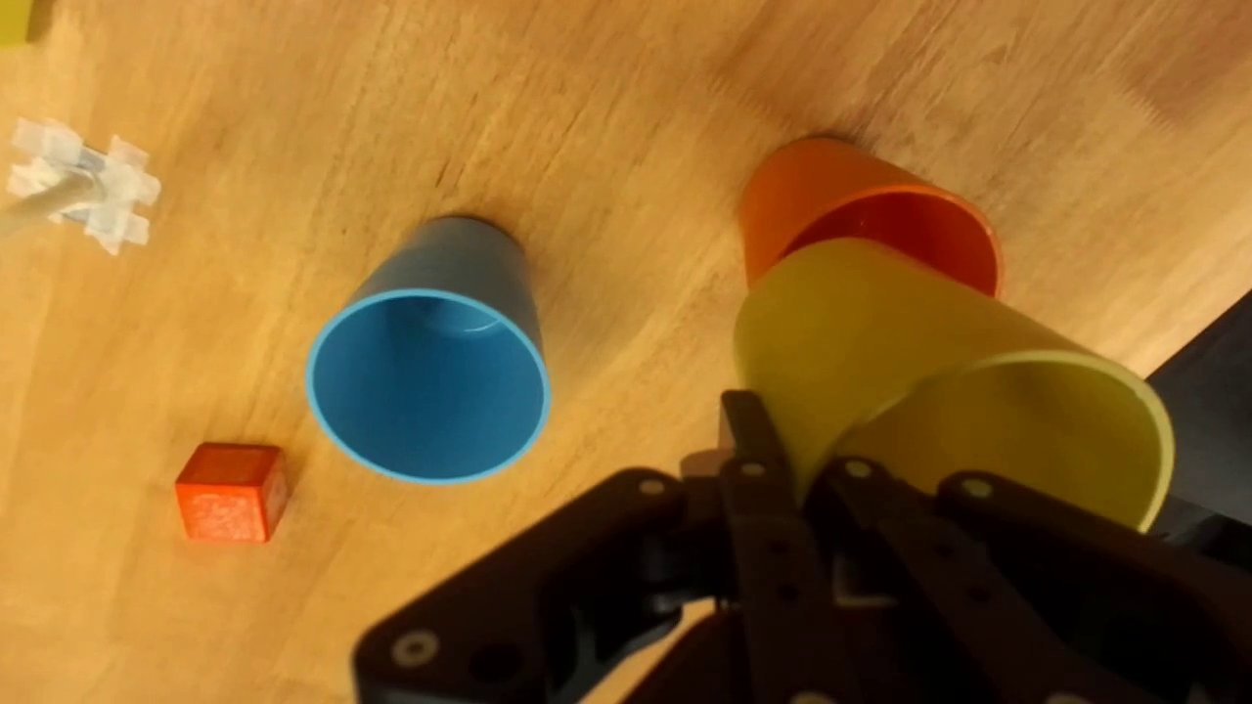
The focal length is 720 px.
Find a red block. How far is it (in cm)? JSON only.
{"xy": [232, 482], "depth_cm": 32.3}
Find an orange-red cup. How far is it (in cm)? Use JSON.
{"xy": [824, 194], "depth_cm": 22.3}
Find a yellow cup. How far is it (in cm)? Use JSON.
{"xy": [906, 374], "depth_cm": 13.2}
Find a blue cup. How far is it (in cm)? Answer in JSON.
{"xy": [427, 389], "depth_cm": 28.3}
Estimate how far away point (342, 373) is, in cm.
24.4
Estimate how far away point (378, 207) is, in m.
0.283
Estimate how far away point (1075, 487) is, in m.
0.165
